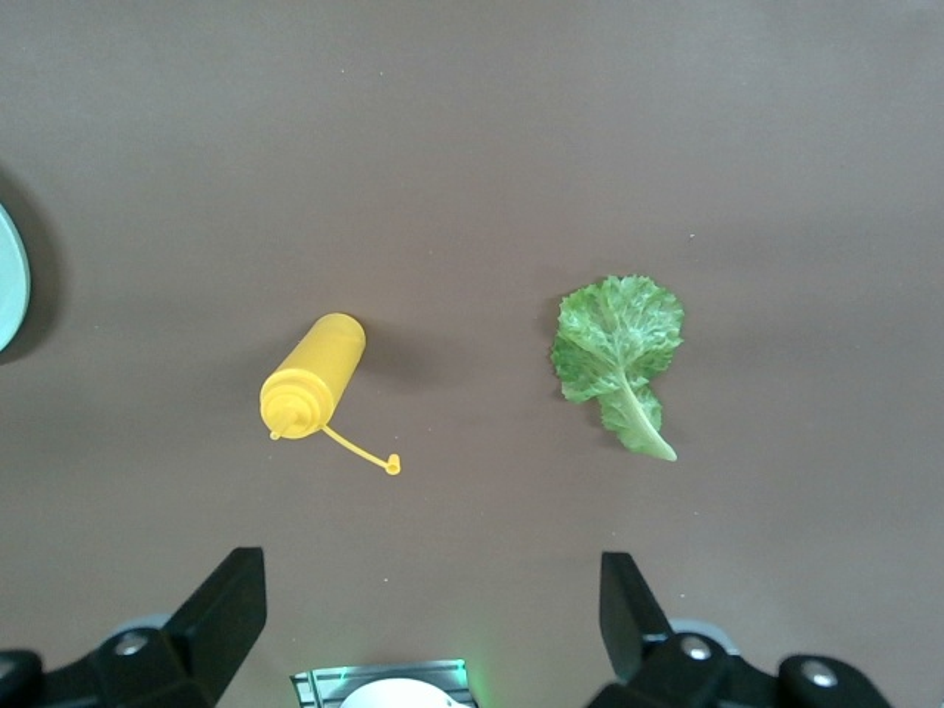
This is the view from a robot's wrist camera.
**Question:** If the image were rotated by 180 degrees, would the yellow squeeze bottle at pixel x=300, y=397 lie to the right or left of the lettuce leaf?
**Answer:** right

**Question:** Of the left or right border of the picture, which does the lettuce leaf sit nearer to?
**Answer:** right

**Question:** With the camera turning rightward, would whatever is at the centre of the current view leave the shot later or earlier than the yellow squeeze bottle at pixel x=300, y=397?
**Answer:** later

